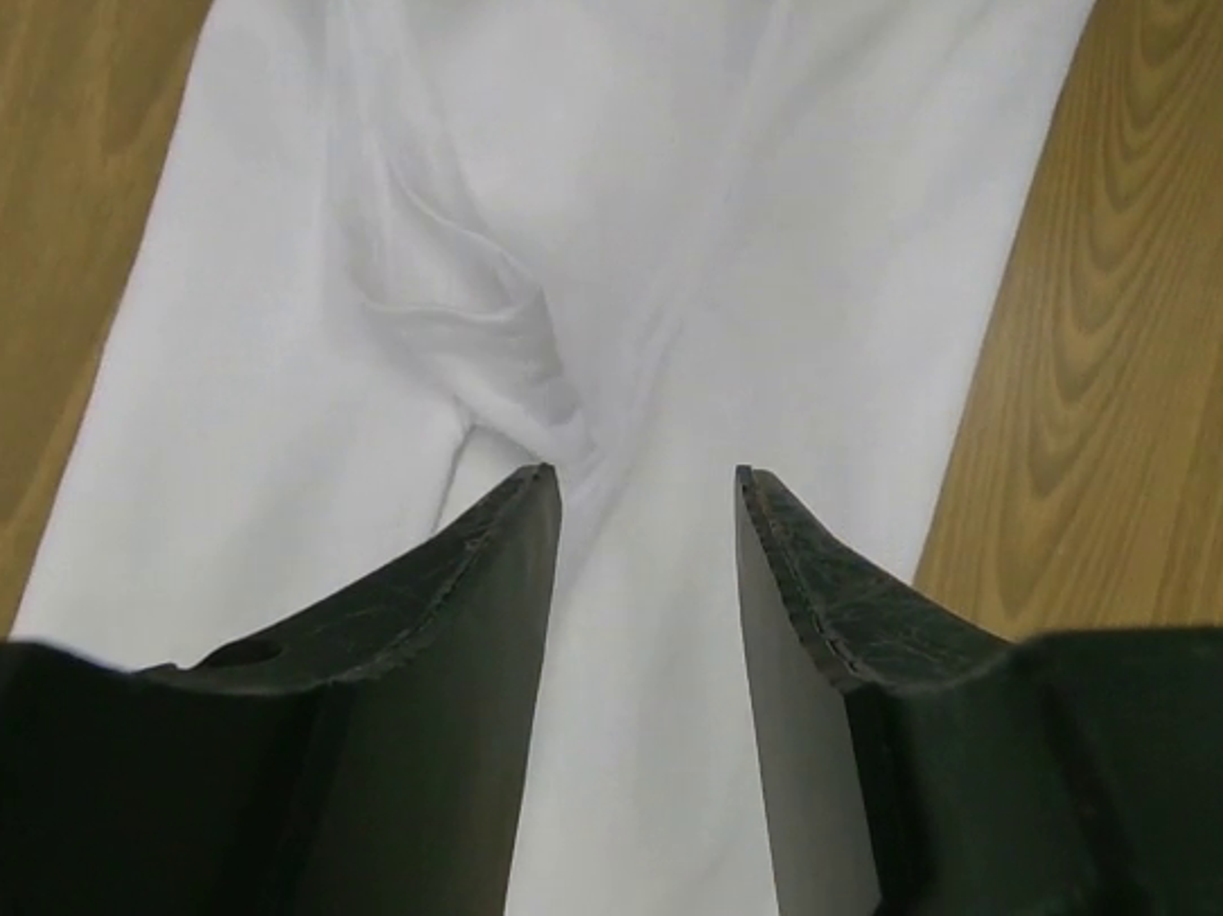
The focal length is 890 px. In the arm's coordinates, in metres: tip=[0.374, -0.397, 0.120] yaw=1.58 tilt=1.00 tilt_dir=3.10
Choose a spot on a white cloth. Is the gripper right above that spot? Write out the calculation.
White cloth: at (614, 159)
Where the gripper would land: (634, 484)
Error right in the picture ≈ -0.005 m
Error up in the picture ≈ 0.092 m
Picture right, in the arm's axes = (cos(yaw), sin(yaw)) = (cos(1.58), sin(1.58)) = (-0.009, 1.000)
Picture up, in the arm's axes = (-sin(yaw), cos(yaw)) = (-1.000, -0.009)
Move = error right × picture right + error up × picture up = -0.005 × (-0.009, 1.000) + 0.092 × (-1.000, -0.009) = (-0.092, -0.006) m
Goal = tip + move = (0.374, -0.397) + (-0.092, -0.006) = (0.282, -0.403) m
Distance to move = √((-0.092)² + (-0.006)²) = 0.092 m
Lined up (within 0.02 m)? 0.092 ≥ 0.02, so no
